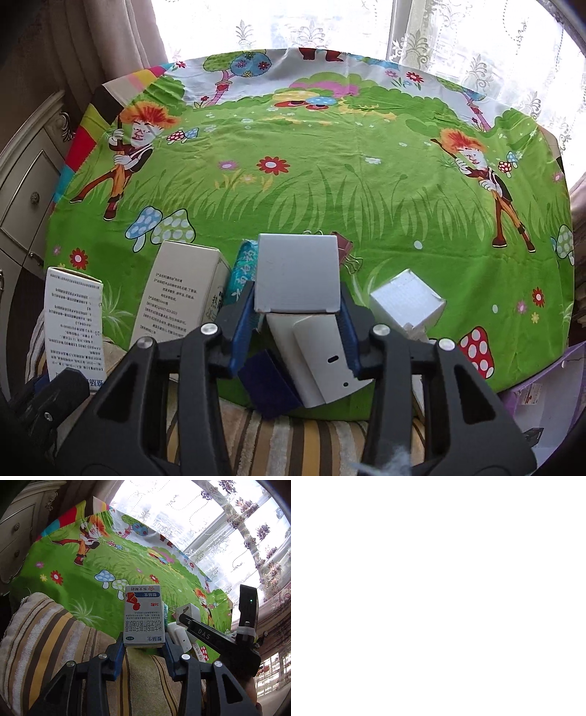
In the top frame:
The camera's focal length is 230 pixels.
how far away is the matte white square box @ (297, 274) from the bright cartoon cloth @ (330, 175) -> around 178 mm
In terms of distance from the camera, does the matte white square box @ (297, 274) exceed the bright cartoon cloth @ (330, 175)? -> no
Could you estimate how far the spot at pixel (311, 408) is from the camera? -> around 129 mm
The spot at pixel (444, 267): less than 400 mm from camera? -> yes
